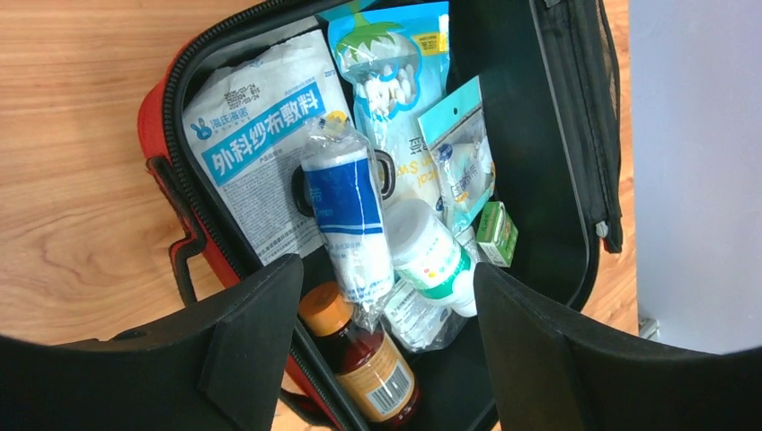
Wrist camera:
fingertips to the white bottle at 432,260 along approach axis (centimetres): 4.8
Euclidean distance to the brown bottle at 368,365 from fingertips (centimetres): 9.8
the white bottle at 432,260 left or right of hand: right
the small green packet at 499,233 left/right of gripper: right
finger-to-plastic bag at 451,121 gap (centimetres): 15.0
end effector advance needed to reach the small green packet at 499,233 (centimetres): 10.0
